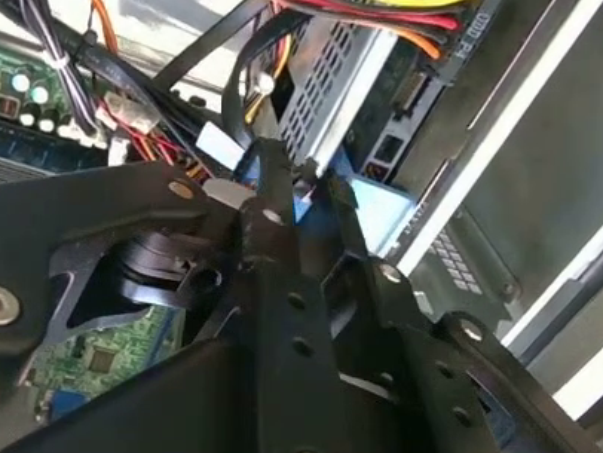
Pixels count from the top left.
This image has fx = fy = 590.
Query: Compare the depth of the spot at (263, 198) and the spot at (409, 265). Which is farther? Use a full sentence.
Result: Given the spot at (263, 198) and the spot at (409, 265), the farther one from the lens is the spot at (409, 265).
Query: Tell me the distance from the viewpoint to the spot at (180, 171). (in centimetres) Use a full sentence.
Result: In this image, the depth of the spot at (180, 171) is roughly 11.6 cm.
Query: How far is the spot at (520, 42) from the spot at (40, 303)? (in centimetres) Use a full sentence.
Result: The distance of the spot at (520, 42) from the spot at (40, 303) is about 13.0 cm.
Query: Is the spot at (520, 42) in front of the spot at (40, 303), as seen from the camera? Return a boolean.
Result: false
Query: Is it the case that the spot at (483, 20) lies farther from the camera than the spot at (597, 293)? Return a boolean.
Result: false
